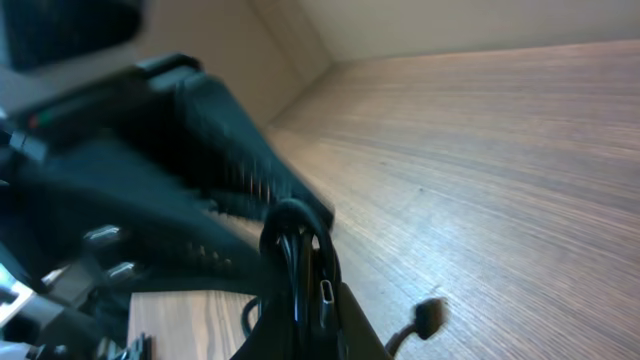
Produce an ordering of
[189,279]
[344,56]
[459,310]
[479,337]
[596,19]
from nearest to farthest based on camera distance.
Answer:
[189,279] < [479,337] < [459,310] < [596,19] < [344,56]

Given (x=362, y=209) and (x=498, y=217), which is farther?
(x=362, y=209)

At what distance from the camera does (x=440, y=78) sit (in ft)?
1.852

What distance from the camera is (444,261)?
12.80 inches

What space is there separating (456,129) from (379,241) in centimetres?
19.6

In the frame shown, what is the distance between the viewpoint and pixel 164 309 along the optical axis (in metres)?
0.582

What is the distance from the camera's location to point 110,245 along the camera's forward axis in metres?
0.116

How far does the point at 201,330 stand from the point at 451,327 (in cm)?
36.1

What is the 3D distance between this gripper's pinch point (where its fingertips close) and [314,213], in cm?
2.8

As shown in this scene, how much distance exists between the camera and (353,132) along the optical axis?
615 mm

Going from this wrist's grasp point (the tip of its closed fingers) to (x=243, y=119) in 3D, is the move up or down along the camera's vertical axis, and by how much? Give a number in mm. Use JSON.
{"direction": "up", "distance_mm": 58}

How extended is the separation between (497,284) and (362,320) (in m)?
0.265

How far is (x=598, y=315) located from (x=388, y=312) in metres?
0.163

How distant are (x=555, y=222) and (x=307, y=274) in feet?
0.957

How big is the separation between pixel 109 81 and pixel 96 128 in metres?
0.030

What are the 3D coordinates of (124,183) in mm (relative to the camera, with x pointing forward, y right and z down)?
(94, -56, 1)

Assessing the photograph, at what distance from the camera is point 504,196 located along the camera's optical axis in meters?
0.336

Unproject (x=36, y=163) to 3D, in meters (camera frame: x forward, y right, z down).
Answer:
(0.088, -0.077, -0.004)

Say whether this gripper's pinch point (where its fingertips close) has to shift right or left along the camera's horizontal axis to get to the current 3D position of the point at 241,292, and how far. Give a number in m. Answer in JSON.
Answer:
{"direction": "left", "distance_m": 0.026}

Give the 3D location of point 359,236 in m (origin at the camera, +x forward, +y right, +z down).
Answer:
(0.419, 0.055, 0.074)

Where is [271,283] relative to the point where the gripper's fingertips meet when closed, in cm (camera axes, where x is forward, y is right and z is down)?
(0.8, -1.4, -0.2)

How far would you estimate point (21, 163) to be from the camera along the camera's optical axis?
0.296 ft

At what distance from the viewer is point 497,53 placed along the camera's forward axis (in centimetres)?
51.5

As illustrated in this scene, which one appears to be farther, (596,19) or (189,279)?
(596,19)

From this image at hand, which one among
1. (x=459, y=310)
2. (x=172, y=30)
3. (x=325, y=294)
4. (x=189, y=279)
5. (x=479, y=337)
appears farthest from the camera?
(x=172, y=30)

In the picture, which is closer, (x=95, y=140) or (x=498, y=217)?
(x=95, y=140)

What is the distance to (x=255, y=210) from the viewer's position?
0.139 metres
